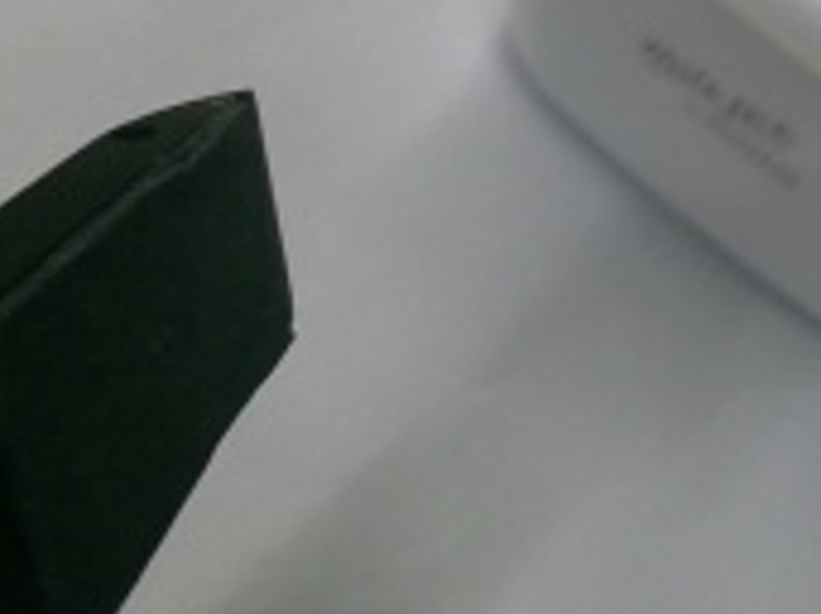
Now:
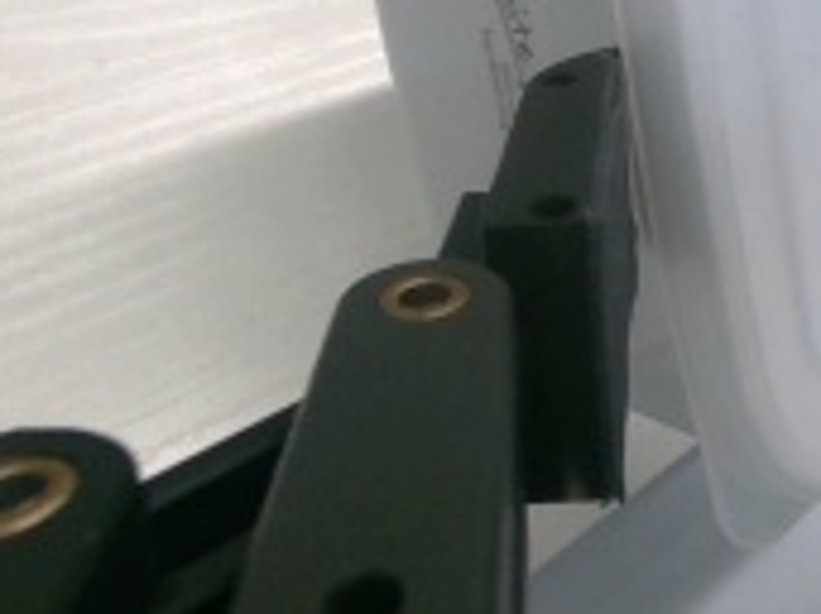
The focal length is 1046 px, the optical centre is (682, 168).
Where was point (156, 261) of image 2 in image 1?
out of view
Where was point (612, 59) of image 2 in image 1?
moved
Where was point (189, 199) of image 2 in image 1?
out of view
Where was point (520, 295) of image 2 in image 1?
on the gripper
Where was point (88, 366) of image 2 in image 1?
out of view
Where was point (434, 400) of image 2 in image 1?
on the gripper
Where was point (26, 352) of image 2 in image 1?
out of view
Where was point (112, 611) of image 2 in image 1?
on the gripper
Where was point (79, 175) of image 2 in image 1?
out of view
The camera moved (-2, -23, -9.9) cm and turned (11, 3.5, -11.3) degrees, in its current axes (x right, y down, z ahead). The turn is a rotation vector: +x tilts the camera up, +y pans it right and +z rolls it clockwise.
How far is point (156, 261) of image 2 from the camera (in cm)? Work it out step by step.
Same point in image 1: out of view, so can't triangulate
Estimated depth ≈ 34.7 cm
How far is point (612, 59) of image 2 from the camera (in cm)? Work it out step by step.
Same point in image 1: it moved, so can't triangulate
Estimated depth ≈ 11.0 cm
